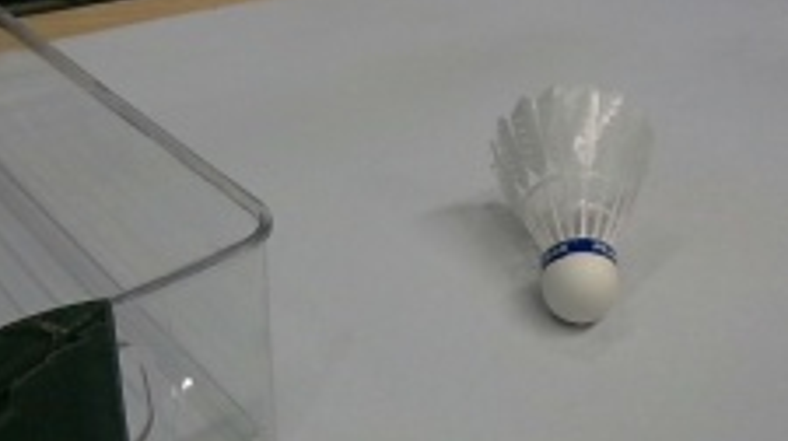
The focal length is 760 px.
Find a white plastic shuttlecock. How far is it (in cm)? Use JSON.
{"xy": [572, 145], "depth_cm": 26.7}
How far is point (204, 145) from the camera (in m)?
0.338
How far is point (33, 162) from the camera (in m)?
0.270
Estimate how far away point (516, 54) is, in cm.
45.5
